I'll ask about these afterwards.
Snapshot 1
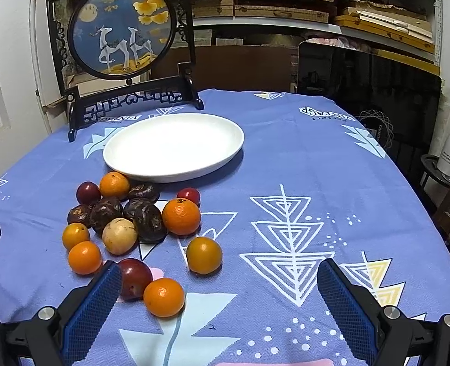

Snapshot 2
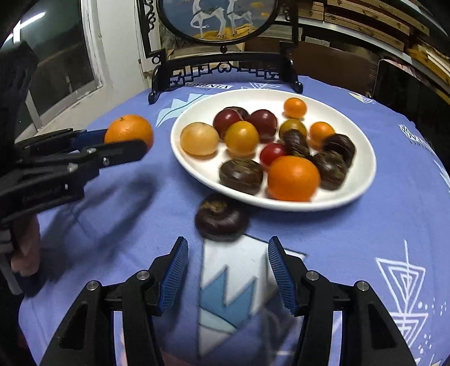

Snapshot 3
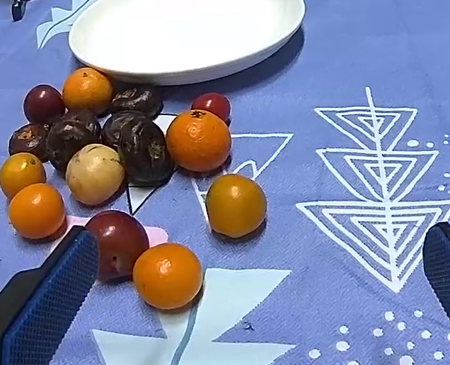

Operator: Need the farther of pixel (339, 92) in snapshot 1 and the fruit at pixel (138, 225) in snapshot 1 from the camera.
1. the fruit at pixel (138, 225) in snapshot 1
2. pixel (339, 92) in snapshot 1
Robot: 2.
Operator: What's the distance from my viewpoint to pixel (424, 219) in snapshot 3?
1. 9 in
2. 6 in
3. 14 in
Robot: 1.
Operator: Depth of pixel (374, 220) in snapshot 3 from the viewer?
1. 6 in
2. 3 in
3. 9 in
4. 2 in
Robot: 3.
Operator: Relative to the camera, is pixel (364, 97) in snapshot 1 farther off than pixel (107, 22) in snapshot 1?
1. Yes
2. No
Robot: 1.
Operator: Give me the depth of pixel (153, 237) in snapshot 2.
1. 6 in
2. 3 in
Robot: 1.
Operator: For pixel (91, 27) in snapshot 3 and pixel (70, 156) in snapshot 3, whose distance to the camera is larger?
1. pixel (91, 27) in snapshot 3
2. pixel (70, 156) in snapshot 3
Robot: 1.
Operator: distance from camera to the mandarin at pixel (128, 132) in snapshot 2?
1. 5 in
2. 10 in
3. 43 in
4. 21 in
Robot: 1.
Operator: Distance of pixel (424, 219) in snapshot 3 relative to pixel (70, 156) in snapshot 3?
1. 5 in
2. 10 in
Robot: 2.
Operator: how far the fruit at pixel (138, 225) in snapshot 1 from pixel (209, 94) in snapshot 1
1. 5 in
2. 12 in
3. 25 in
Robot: 3.
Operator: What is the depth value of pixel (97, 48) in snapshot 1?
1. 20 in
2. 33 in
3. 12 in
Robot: 1.
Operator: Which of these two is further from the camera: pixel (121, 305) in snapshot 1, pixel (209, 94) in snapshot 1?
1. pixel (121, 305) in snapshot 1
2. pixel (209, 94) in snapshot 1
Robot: 2.
